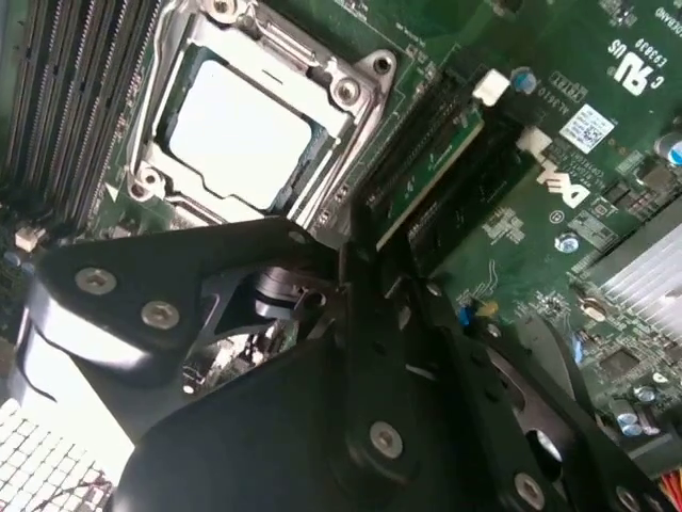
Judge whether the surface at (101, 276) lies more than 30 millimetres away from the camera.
yep

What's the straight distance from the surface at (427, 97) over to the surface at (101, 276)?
110 millimetres

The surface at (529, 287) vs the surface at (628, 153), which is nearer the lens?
the surface at (628, 153)

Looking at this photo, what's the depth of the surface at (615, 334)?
175 millimetres

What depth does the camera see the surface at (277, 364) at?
79 millimetres

